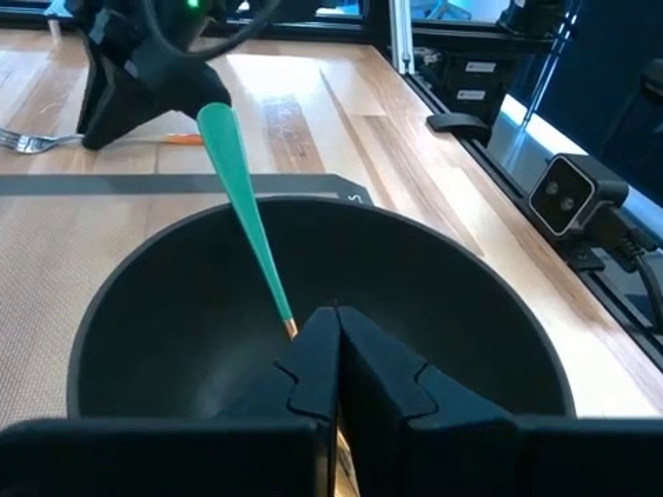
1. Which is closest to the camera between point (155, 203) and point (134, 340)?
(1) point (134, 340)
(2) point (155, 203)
1
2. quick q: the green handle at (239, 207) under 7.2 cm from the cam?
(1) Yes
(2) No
2
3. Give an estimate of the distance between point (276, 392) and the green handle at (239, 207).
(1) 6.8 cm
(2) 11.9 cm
2
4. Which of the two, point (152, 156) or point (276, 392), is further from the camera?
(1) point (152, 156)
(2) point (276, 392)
1
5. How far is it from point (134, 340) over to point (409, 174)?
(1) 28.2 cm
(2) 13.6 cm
1
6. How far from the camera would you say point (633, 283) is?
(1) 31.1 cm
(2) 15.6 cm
1
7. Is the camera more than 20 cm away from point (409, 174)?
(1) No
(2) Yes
2
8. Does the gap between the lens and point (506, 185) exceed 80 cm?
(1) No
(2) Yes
1
